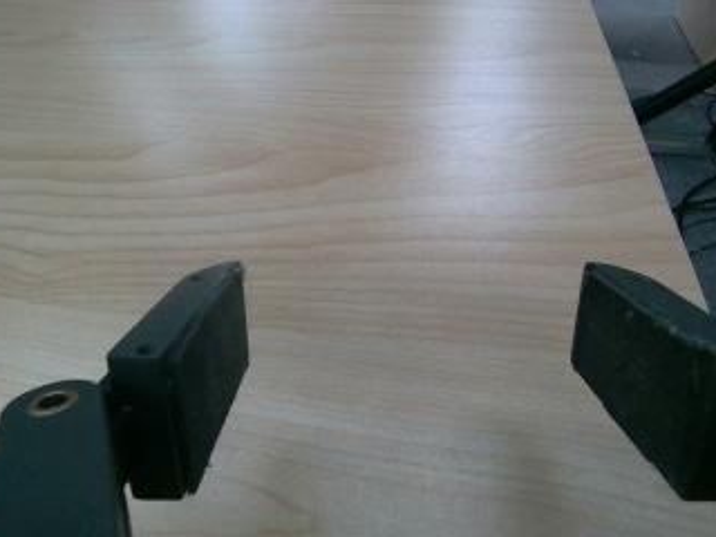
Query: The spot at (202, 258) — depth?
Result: approximately 0.163 metres
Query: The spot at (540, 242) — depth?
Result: approximately 0.161 metres
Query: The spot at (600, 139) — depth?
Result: approximately 0.198 metres
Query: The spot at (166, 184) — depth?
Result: approximately 0.190 metres
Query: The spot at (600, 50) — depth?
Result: approximately 0.248 metres
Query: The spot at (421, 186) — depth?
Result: approximately 0.182 metres
